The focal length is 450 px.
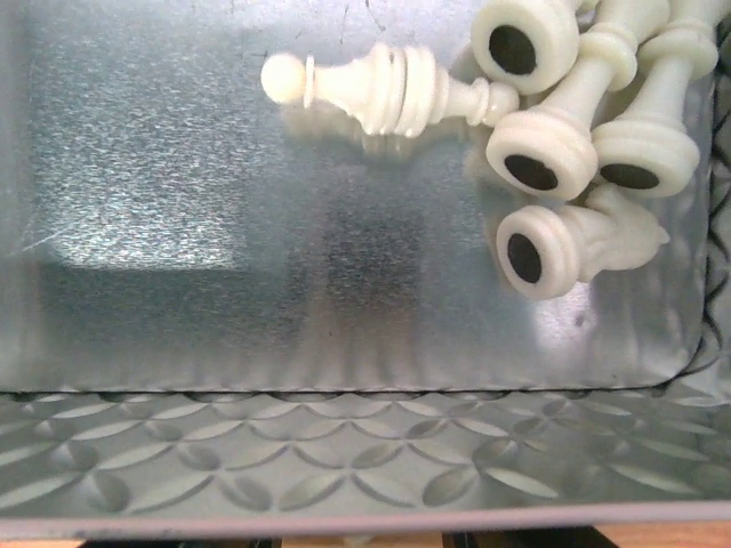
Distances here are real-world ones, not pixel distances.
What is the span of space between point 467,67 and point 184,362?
0.08 metres

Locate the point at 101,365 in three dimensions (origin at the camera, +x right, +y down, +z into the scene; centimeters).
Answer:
(-5.4, 1.9, 9.0)

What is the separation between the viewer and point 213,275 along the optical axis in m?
0.09

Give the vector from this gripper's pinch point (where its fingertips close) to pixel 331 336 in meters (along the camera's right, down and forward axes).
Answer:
(-0.008, -0.019, -0.003)

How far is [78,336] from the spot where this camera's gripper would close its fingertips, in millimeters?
63

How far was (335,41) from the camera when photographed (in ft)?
0.30

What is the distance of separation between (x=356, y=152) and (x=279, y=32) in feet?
0.10

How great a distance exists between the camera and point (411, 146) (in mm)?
93

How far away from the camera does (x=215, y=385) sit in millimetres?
89

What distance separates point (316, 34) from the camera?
0.306 feet

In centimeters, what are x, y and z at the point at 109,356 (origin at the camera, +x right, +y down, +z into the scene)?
(-5.2, 1.7, 9.0)

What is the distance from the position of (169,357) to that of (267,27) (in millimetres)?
71

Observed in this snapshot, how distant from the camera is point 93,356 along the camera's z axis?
90 mm

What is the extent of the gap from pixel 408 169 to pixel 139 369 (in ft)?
0.23

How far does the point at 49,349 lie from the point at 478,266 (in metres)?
0.09

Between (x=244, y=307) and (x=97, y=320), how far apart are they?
3.0 cm

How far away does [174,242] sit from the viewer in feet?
0.32

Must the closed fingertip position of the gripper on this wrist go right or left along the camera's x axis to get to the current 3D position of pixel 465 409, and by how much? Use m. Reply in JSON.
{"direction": "right", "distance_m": 0.017}

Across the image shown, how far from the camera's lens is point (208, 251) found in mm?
96

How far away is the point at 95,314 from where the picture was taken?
0.09 m

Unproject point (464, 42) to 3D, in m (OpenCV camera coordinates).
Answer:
(0.021, -0.047, 0.092)
